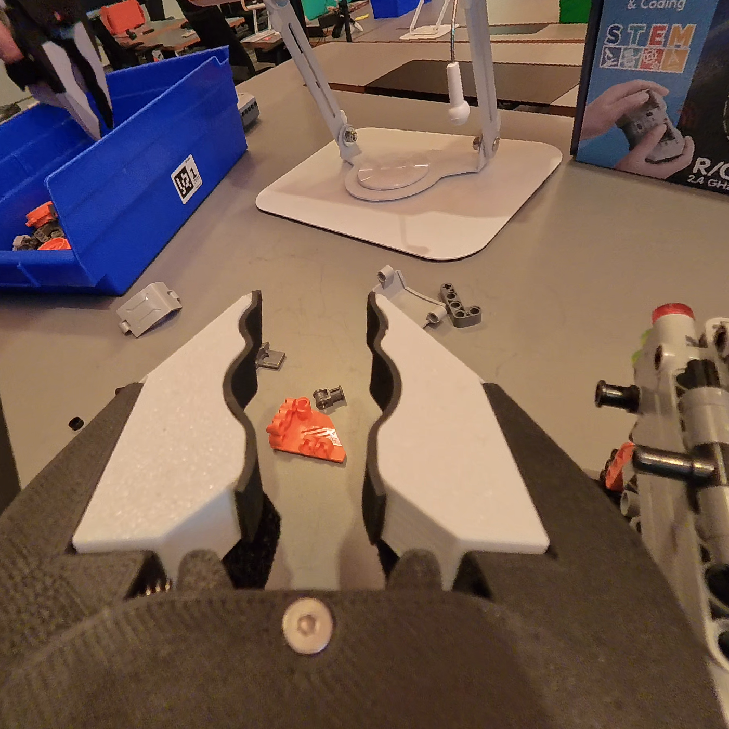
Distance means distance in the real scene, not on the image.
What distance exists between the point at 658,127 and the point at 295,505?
316 mm

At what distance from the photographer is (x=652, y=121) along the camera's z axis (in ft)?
0.92

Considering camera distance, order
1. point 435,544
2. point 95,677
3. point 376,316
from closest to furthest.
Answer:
point 95,677 < point 435,544 < point 376,316

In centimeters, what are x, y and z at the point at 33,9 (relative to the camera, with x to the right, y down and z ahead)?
(-30.0, -32.1, 32.1)

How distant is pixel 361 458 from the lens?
7.93 inches

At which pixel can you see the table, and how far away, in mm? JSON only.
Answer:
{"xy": [571, 270], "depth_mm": 260}

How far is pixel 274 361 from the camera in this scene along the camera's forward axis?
0.24 meters

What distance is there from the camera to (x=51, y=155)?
0.42 meters

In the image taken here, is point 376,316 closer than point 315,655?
No

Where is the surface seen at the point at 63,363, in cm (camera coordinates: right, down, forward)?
(-21.8, -0.2, 27.6)

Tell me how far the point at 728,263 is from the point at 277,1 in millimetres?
325

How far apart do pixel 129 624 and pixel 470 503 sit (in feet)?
0.17

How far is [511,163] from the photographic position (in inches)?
13.46

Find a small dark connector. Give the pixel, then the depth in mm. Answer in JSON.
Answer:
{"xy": [328, 396], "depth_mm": 219}

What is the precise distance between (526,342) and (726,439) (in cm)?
15.4

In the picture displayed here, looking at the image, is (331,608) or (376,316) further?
(376,316)

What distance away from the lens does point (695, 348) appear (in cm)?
10.2

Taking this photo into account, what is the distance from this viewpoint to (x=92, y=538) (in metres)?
0.06

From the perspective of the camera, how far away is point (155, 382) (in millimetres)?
87
